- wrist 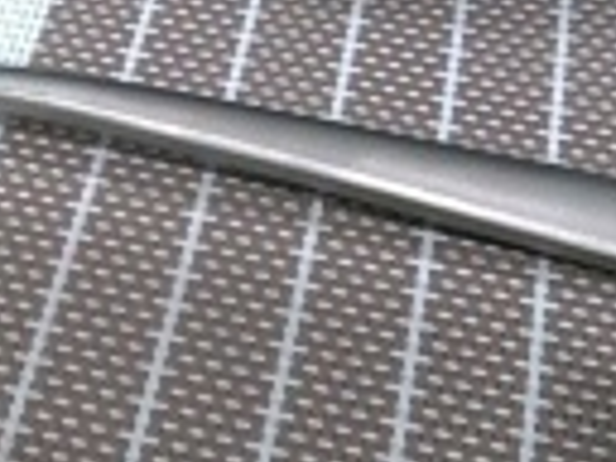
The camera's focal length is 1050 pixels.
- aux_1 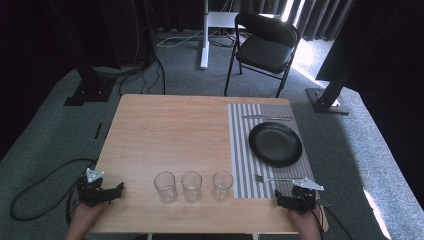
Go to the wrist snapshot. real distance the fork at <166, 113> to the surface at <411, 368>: 39 mm
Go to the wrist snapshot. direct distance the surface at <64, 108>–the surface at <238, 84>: 22 mm
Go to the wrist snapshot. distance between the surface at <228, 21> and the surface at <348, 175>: 29 mm
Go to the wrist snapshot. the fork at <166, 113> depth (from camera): 120 mm
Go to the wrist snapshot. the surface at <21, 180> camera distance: 118 mm
